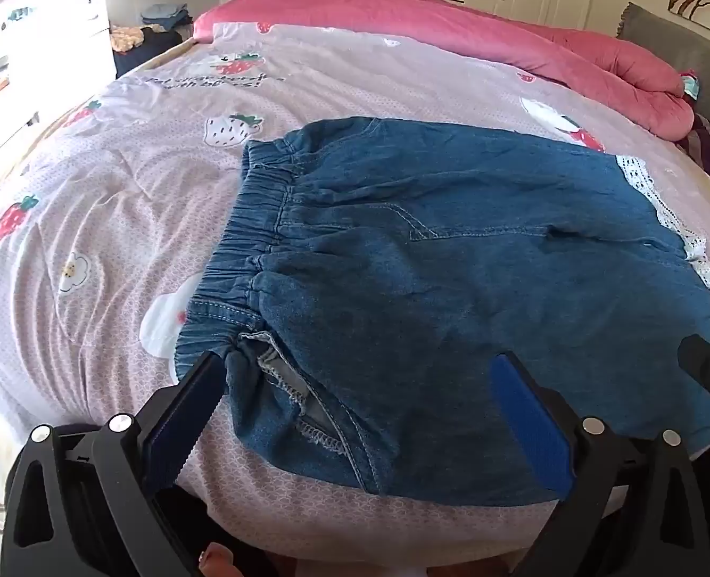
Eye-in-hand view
**I want to know how far point [611, 354] is from the camera. Measure in centimeters. Round it.**
16 cm.

**I want to know how far point [549, 381] is from the camera. Measure in centimeters. Round it.**
15 cm.

**I want to know how far point [380, 97] is from the camera. Measure in centimeters. Round it.**
37 cm.

**I want to know how far point [612, 105] is from the camera. Measure in centimeters. Round it.**
55 cm.

**I want to know how far point [386, 543] is from the camera. Measure in centimeters. Round it.**
13 cm.

**I want to know how far point [318, 483] is from the camera. Measure in centimeters. Round it.**
14 cm.

**Would you say point [342, 342] sits under 7.8 cm away from the camera?**
No.

